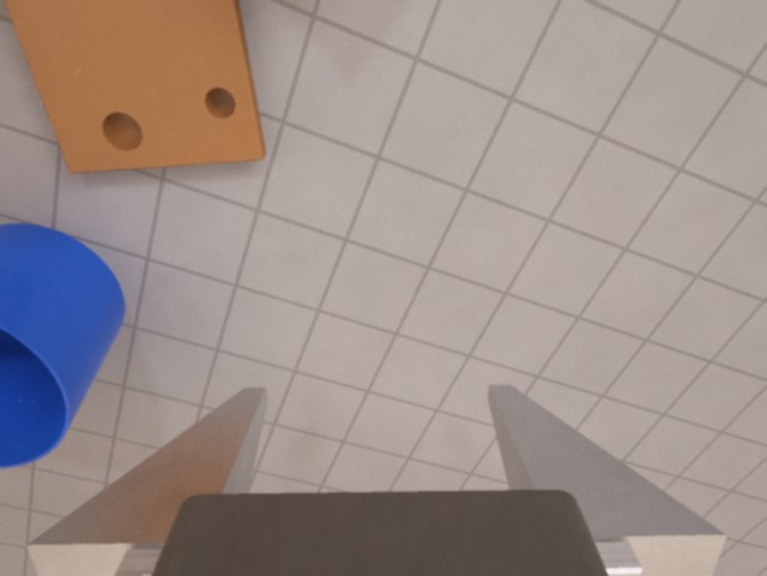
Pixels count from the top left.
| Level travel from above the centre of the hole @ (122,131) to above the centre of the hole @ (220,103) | 1.4 inches |
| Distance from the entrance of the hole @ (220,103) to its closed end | 0.3 inches |
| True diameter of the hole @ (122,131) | 0.5 inches |
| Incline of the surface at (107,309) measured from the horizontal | 86 degrees |
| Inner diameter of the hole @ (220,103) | 0.4 inches |
